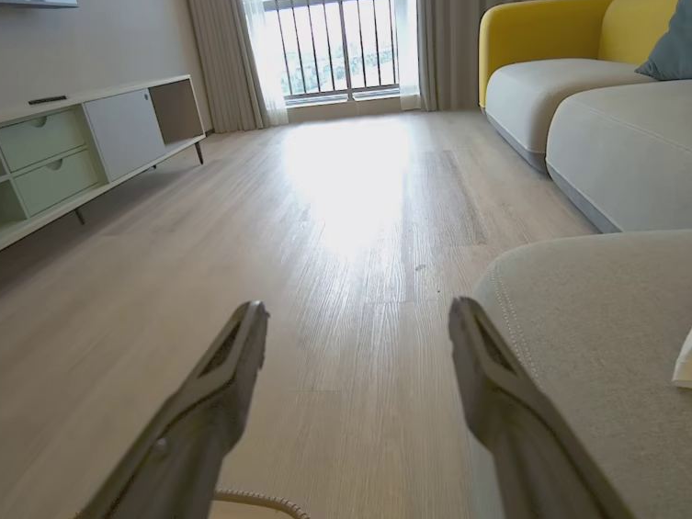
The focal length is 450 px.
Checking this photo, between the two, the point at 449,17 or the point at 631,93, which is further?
the point at 449,17

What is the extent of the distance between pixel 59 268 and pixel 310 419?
1139 mm

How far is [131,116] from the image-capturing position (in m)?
1.87

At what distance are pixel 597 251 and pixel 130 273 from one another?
4.262 feet

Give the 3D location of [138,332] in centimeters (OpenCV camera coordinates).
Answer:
(-49.3, 17.3, 110.1)

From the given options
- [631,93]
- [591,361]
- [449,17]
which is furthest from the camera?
[449,17]

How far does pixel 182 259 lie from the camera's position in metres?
1.43

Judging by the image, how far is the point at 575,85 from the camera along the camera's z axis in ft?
4.90

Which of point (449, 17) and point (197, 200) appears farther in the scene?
point (449, 17)

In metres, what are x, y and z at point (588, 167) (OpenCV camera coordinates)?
(0.632, -0.239, 1.166)

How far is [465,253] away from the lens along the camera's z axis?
1217 millimetres

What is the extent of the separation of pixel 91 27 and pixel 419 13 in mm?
2015

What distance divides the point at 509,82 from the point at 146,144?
1612 millimetres

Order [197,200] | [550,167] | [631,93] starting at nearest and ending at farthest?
[631,93], [550,167], [197,200]

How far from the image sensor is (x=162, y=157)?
6.865ft

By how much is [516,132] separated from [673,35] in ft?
1.94

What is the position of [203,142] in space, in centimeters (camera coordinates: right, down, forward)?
(-97.7, -80.1, 312.6)

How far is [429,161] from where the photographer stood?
2.05 m

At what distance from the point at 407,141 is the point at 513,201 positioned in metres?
1.07

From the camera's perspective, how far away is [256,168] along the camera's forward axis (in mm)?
2334

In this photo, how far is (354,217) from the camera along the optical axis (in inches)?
61.61

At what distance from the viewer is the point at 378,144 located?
2.44 metres

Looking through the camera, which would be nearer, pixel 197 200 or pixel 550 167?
pixel 550 167
